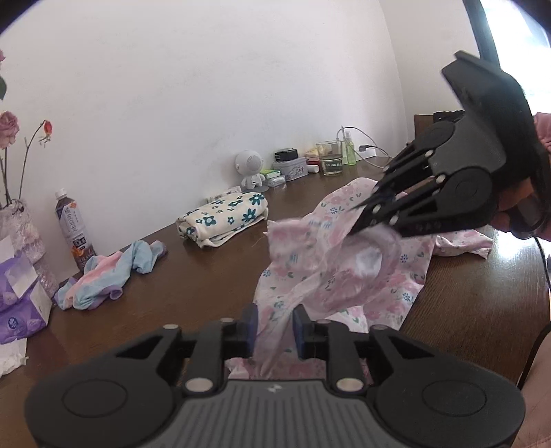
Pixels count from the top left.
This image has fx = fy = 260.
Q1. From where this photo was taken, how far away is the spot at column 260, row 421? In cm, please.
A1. Roughly 4.7cm.

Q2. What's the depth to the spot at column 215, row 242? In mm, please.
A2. Roughly 472mm.

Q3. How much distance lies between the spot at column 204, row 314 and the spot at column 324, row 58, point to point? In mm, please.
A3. Roughly 1098mm.

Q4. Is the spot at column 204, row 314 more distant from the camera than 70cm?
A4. No.

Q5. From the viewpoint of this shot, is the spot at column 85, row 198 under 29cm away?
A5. No.

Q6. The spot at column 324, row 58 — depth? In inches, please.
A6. Roughly 33.7in.

